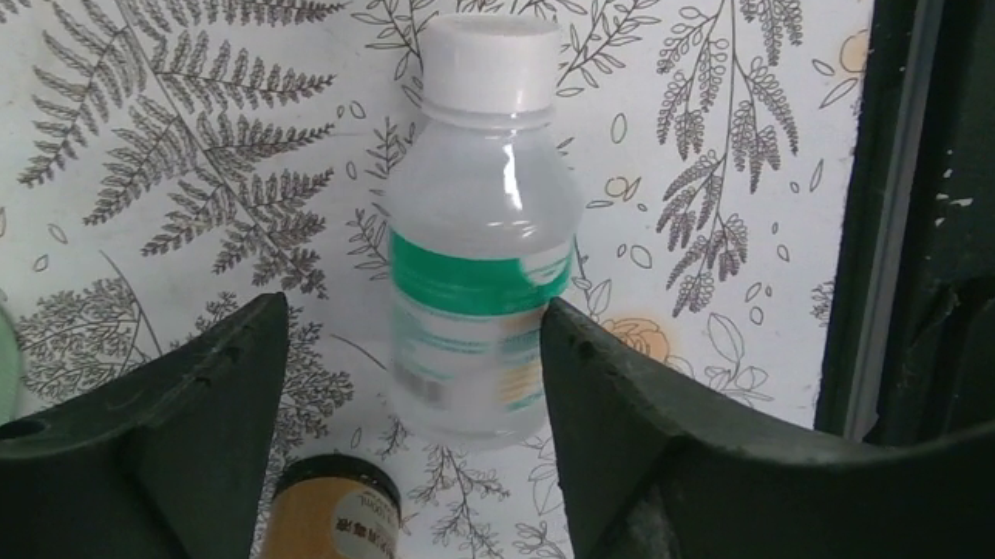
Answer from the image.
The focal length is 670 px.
### Horizontal alignment with the brown bottle requires moving which way, left or right?
[A] right
[B] left
B

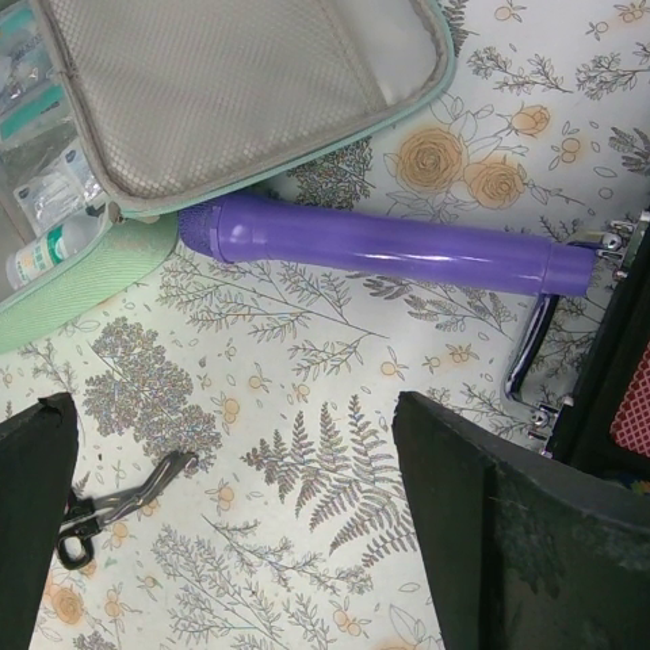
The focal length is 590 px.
### Horizontal alignment with the scissors requires moving which way, left or right?
[A] left
[B] right
A

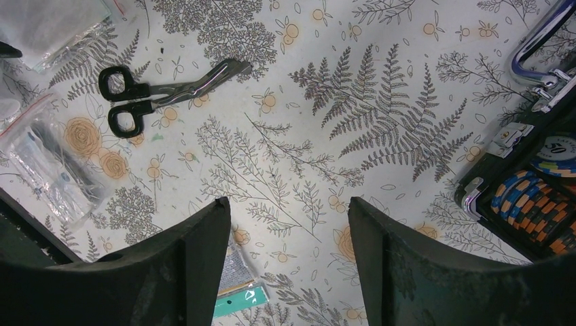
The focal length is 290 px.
### Horizontal alignment with the scissors requires moving which way, left or right?
[A] right
[B] left
B

